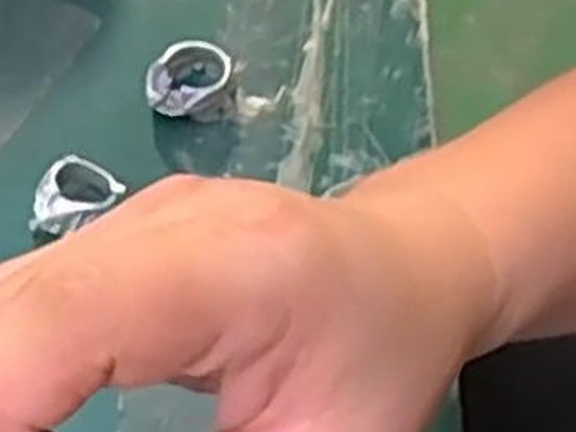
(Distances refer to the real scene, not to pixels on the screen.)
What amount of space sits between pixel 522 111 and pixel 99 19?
161 mm

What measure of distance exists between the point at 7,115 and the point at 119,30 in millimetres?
50

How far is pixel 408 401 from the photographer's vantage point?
0.689ft

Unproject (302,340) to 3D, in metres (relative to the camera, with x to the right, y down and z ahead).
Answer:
(0.002, 0.022, 0.189)

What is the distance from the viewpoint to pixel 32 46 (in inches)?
14.64

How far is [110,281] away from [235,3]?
0.776 feet

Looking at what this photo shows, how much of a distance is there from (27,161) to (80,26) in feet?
0.188

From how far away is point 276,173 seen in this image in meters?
0.353

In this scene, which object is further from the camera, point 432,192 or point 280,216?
point 432,192

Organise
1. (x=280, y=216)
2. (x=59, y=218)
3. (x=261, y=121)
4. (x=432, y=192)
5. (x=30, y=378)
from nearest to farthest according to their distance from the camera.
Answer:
(x=30, y=378), (x=280, y=216), (x=432, y=192), (x=59, y=218), (x=261, y=121)

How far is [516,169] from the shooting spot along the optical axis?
263 mm

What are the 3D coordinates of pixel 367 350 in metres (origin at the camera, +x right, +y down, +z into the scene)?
(0.015, 0.025, 0.199)

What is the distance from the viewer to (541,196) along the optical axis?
257 mm

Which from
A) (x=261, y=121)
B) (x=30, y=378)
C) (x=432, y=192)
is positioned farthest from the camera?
(x=261, y=121)

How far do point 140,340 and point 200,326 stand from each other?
1.2cm

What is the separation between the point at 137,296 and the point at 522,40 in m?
1.117

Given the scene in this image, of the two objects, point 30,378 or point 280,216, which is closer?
point 30,378

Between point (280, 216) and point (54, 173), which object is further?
point (54, 173)

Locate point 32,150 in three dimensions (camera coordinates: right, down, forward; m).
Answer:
(-0.083, -0.021, 0.351)

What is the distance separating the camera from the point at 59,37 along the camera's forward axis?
37.6 cm

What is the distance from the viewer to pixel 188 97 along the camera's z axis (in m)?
0.350

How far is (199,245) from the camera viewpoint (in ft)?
0.578

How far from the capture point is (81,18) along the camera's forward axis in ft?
1.247
